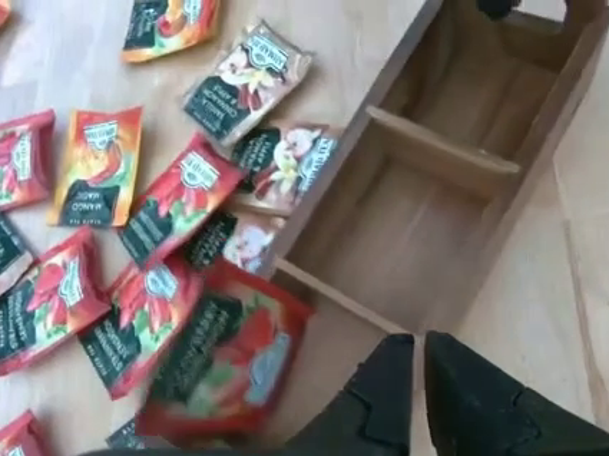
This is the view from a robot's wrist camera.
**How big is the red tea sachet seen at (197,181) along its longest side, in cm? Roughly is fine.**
Around 7 cm, longest side.

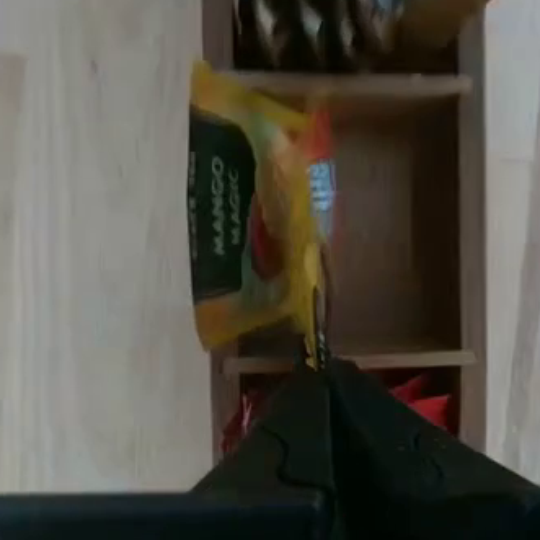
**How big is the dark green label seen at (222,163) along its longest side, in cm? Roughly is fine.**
Around 4 cm, longest side.

